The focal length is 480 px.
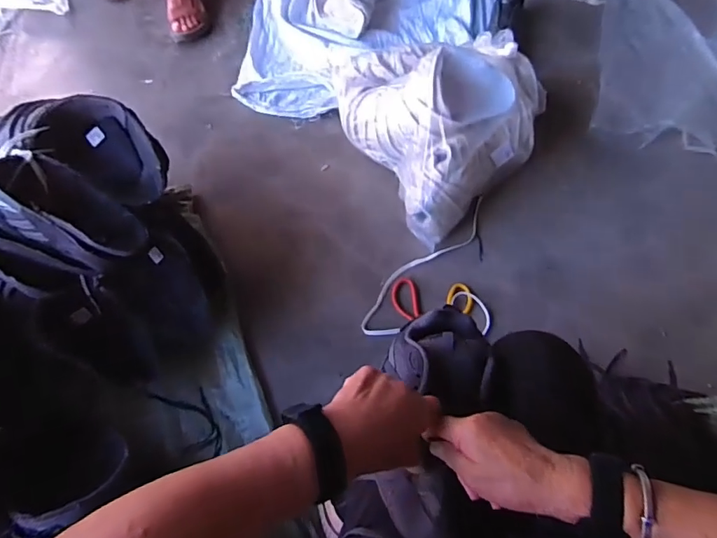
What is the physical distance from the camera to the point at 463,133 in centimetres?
101.7

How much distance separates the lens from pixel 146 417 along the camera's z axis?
0.896 metres

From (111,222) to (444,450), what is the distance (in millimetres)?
654

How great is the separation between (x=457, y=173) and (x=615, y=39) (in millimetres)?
895

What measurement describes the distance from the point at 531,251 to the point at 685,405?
0.418m

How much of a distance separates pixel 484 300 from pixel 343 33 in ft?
3.137

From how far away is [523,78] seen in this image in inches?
43.90

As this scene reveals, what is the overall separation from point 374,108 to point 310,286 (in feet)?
1.420

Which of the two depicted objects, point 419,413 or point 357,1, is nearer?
point 419,413

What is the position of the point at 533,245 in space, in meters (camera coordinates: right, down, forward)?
(0.401, -0.054, 1.079)

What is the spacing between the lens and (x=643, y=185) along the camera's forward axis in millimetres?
1156

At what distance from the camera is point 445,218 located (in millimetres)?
1032

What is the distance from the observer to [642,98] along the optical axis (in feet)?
4.220

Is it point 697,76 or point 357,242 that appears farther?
point 697,76

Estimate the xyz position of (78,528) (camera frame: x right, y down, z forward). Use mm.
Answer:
(-163, 151, 290)

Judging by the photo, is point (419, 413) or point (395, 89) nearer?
point (419, 413)

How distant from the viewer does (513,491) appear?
0.366 metres

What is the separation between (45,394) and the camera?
0.823m

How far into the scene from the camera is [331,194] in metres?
1.177

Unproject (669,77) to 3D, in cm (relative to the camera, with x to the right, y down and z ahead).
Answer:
(87.8, -54.0, 130.7)

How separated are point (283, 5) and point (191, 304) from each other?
1.092 meters

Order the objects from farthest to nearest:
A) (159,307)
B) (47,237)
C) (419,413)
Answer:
(159,307), (47,237), (419,413)

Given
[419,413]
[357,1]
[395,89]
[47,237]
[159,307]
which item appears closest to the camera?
[419,413]
